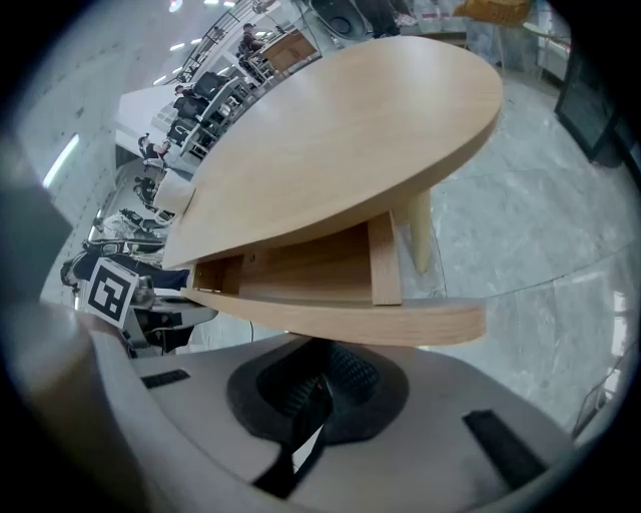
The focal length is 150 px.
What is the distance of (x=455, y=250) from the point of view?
376 mm

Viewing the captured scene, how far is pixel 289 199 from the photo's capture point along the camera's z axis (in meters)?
0.096

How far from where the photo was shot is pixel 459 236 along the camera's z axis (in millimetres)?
377

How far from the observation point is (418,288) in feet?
1.353

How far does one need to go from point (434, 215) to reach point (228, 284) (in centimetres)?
63.0

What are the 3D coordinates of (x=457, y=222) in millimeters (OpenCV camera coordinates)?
(455, -93, 389)

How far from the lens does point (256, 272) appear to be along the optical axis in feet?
0.772

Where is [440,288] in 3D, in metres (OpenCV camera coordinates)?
(0.367, 0.112, 0.377)

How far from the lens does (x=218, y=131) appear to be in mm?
2220

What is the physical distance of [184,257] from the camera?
0.182m

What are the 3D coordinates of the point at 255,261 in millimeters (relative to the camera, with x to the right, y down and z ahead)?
(-107, 17, 244)

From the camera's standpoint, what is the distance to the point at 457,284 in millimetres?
352

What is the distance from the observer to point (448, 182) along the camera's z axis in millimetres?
427
